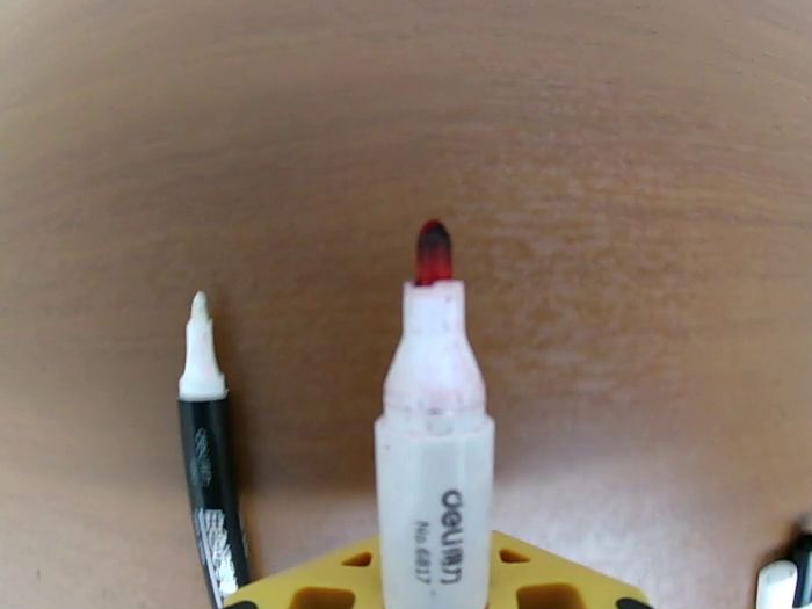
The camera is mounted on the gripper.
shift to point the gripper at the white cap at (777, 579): 12.2 centimeters to the right; 6.2 centimeters down
